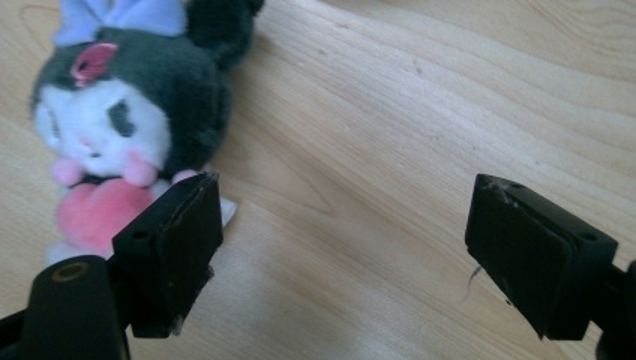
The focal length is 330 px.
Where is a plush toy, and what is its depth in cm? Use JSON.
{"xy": [134, 96], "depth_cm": 10.3}
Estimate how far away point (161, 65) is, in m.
0.11
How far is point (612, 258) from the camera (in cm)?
6.2
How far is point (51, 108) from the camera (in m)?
0.11
